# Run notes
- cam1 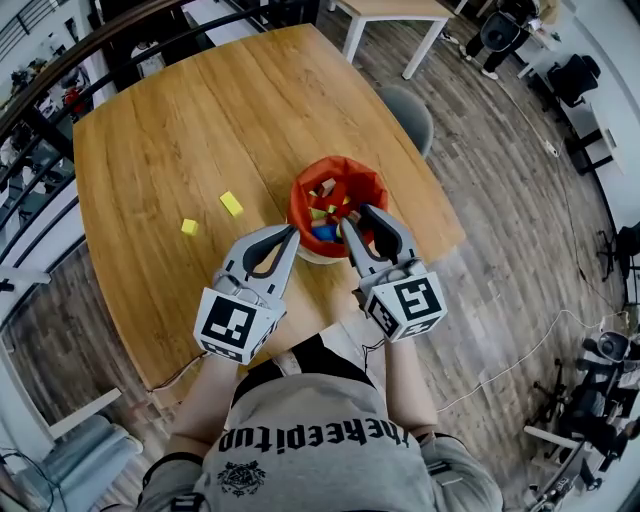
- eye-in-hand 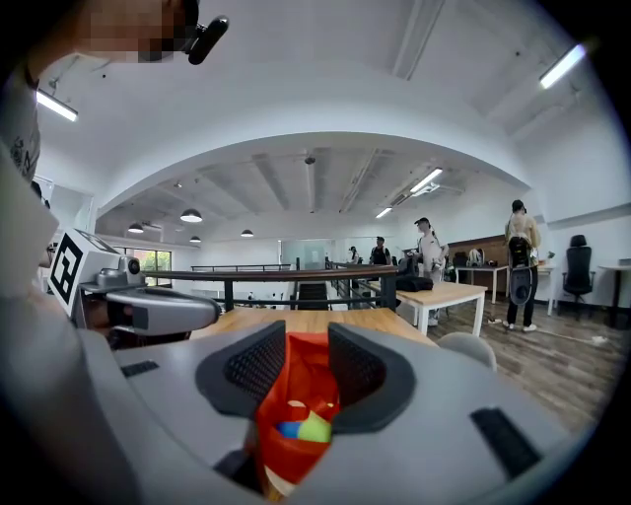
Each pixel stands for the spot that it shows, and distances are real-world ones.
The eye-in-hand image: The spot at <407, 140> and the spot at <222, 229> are 6.31 m apart.
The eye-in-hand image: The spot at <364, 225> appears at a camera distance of 5.43 m.
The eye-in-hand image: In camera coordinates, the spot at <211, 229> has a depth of 5.54 m.
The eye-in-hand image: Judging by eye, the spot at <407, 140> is 1.02 m from the camera.
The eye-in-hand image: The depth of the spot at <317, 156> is 3.15 m.
